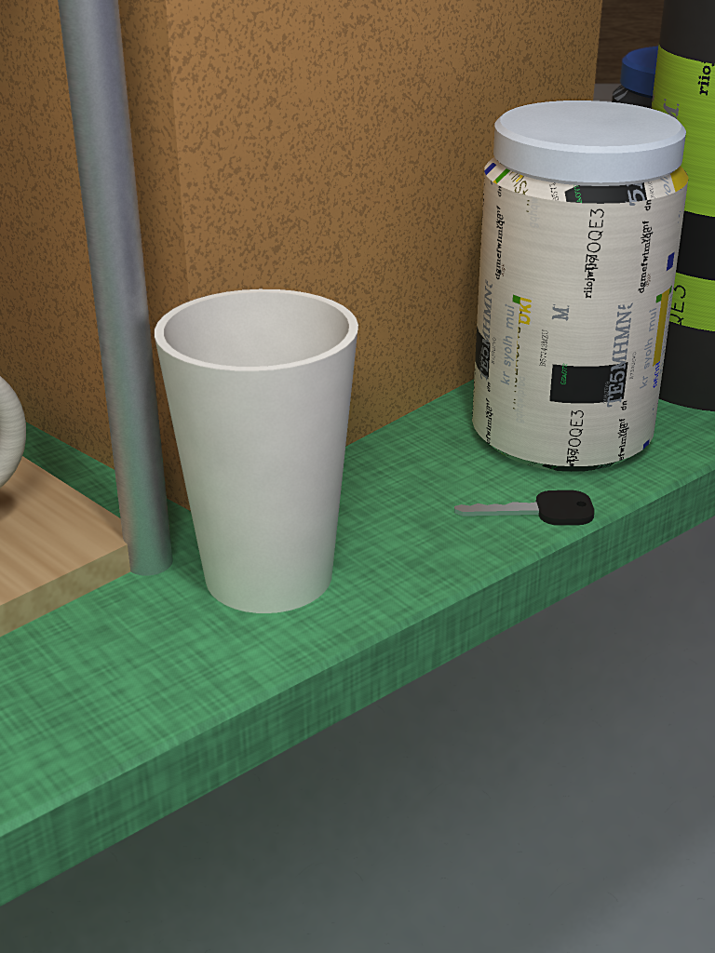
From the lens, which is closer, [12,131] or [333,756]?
[12,131]

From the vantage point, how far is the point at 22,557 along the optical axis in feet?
1.46

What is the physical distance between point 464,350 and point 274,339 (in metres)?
0.17

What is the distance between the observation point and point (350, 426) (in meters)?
0.54

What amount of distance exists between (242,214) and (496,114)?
15.4 centimetres

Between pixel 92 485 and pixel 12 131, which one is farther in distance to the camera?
pixel 92 485

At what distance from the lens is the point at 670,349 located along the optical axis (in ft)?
1.86

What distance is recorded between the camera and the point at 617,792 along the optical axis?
121.2cm

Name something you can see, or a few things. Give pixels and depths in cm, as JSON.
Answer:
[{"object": "key", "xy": [545, 506], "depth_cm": 49.2}, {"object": "jar", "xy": [576, 281], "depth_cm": 47.3}]

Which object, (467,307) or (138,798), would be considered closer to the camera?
(138,798)

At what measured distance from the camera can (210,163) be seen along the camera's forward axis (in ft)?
1.40

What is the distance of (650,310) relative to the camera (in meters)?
0.49

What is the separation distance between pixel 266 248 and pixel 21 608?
160mm

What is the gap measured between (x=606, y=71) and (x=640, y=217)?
363.1 cm

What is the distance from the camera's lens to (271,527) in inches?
16.29

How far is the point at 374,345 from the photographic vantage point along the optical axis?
1.748 ft

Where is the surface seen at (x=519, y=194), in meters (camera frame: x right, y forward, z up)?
(0.062, 0.468, 0.108)

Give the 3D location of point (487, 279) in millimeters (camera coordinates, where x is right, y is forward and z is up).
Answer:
(53, 501, 81)
